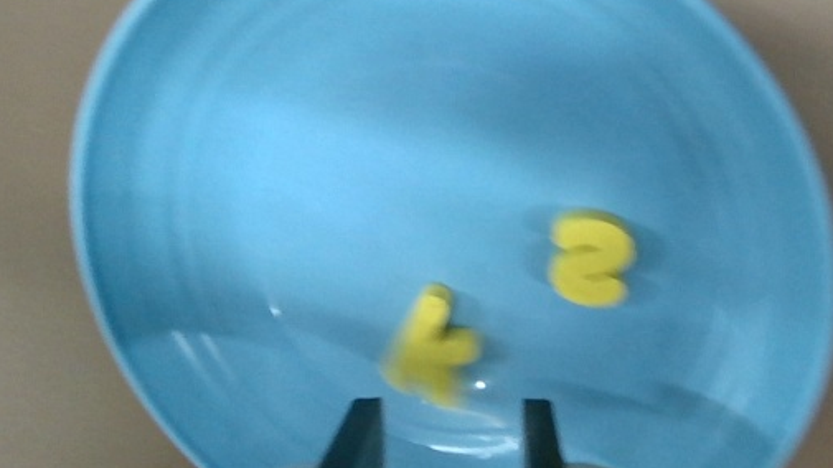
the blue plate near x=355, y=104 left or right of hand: Left.
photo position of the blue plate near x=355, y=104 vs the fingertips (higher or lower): Higher.
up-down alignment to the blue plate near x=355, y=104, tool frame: 85 millimeters up.
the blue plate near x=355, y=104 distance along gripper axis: 7 millimeters.
